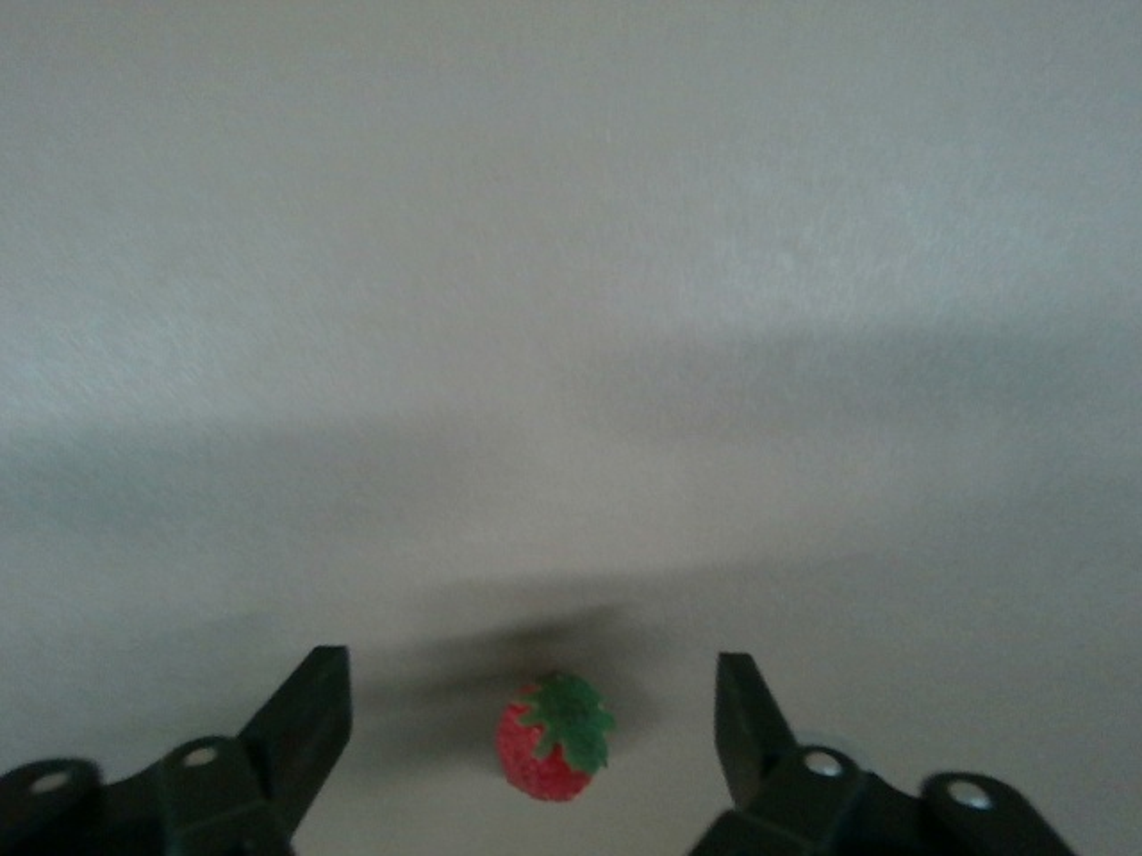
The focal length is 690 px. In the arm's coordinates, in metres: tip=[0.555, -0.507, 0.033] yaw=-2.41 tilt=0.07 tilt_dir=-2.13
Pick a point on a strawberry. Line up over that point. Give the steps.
Strawberry: at (557, 723)
Spot straight below the gripper: (533, 638)
Offset right in the image: about 0.006 m
Offset up in the image: about -0.017 m
Image right, in the arm's axes = (cos(yaw), sin(yaw)) = (cos(-2.41), sin(-2.41)) = (-0.744, -0.668)
Image up, in the arm's axes = (-sin(yaw), cos(yaw)) = (0.668, -0.744)
Move = offset right * image right + offset up * image up = 0.006 * (-0.744, -0.668) + (-0.017) * (0.668, -0.744) = (-0.016, 0.009) m
New position = tip + move = (0.555, -0.507) + (-0.016, 0.009) = (0.539, -0.498) m
Distance to move = sqrt((-0.016)^2 + 0.009^2) = 0.018 m
Lined up before moving (within 0.02 m)? 0.018 < 0.02, so yes
